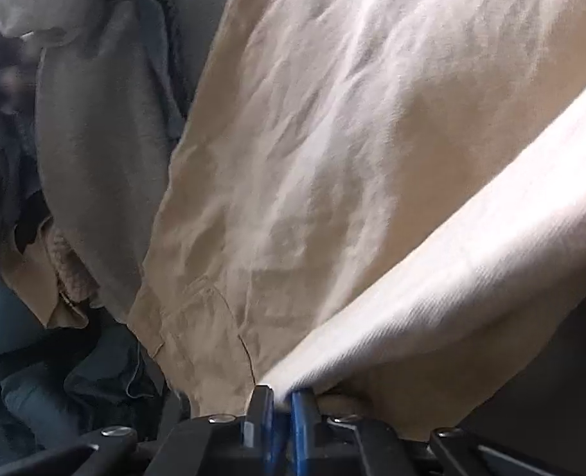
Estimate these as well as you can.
(1) Please estimate how far point 147,81 lies from point 39,139. In cm, please. A rough figure will do. Write numbers in words.
Solution: twelve centimetres
(2) What's the camera depth reading for point 147,81? In cm, please. A rough figure will do. Write numbers in words.
Solution: thirty-nine centimetres
(3) how far apart point 35,150 and point 132,0
In cm, please. A rough figure will do. Write numbers in words.
Solution: eighteen centimetres
